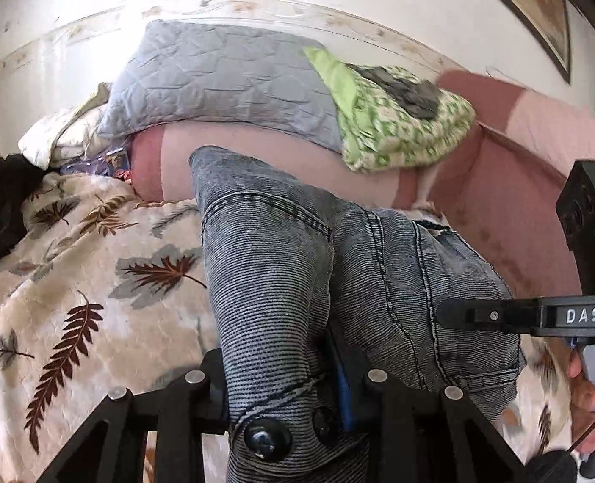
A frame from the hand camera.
Need depth of the spot at pixel column 242, row 240 from the camera. I need it in inches. Reply in plain English.

4.2 inches, roughly.

Need depth of the spot at pixel column 482, row 323 from the camera. I need it in inches. Reply in plain English.

4.8 inches, roughly.

Need depth of the spot at pixel column 373, row 51 from the camera. I need it in inches. Reply in plain English.

25.7 inches, roughly.

